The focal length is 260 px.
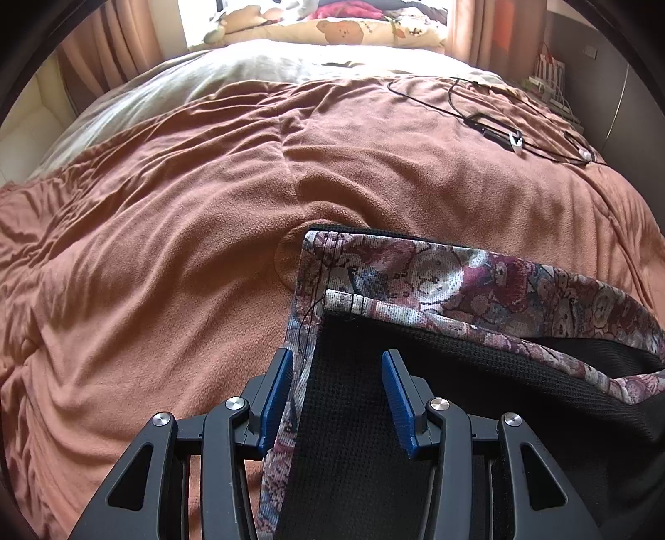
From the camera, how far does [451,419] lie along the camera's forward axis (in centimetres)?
6.8

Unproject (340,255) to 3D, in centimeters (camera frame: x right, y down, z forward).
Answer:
(0.4, -1.9, 15.0)

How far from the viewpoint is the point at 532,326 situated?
0.13 metres

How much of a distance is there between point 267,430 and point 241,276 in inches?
4.38

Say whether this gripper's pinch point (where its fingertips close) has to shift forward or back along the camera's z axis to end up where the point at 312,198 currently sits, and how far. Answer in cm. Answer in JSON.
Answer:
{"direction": "forward", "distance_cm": 4.7}

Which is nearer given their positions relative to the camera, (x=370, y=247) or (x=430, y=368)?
(x=430, y=368)

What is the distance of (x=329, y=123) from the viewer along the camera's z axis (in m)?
0.27

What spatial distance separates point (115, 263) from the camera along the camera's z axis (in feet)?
0.53

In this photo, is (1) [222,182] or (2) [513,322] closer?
(2) [513,322]

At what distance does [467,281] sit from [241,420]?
0.448 ft

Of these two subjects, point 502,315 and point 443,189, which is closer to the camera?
point 502,315

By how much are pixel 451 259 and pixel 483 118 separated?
0.33 meters

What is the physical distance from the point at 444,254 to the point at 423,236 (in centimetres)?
2.8

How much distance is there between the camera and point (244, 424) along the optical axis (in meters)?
0.07

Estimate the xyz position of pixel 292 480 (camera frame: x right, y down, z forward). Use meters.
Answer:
(-0.021, 0.098, 0.101)

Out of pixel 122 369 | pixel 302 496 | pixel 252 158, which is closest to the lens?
pixel 302 496

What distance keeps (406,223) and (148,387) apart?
208 mm

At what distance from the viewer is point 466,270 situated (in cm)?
14.0

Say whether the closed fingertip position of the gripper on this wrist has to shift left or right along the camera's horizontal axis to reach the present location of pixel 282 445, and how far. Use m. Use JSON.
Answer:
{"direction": "left", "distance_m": 0.026}

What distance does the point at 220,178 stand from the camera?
8.00 inches

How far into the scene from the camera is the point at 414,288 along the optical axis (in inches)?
5.63

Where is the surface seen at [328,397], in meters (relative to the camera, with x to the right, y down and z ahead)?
(-0.002, 0.056, 0.122)

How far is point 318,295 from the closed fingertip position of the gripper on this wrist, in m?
0.04

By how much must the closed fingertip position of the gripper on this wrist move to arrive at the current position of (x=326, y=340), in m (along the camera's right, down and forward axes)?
(-0.003, -0.007, 0.001)

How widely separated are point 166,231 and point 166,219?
0.54 inches

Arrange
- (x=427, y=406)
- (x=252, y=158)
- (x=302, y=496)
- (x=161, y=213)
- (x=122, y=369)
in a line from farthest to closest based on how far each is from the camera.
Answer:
(x=252, y=158), (x=161, y=213), (x=122, y=369), (x=302, y=496), (x=427, y=406)

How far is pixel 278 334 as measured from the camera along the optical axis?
146 mm
